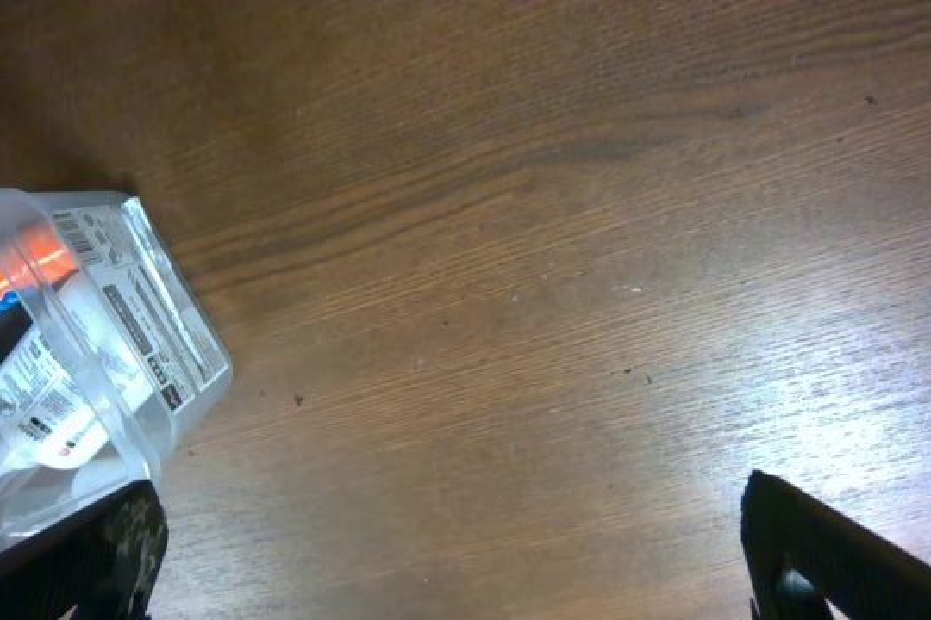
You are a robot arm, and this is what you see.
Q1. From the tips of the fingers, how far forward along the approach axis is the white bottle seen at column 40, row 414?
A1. Estimated 0.149 metres.

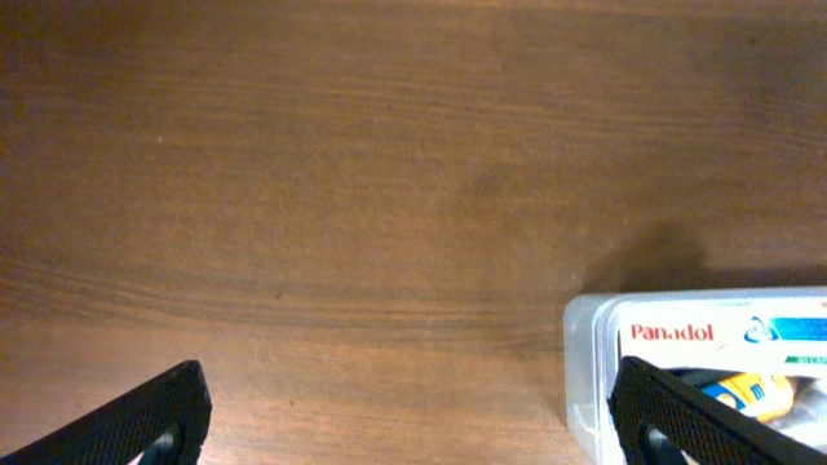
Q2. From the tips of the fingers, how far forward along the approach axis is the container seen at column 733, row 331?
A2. Estimated 0.143 metres.

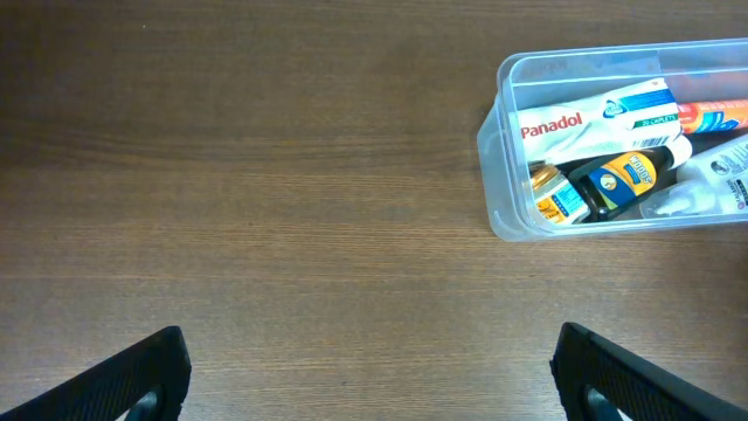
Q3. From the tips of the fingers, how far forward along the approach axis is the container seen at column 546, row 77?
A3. Estimated 0.244 metres.

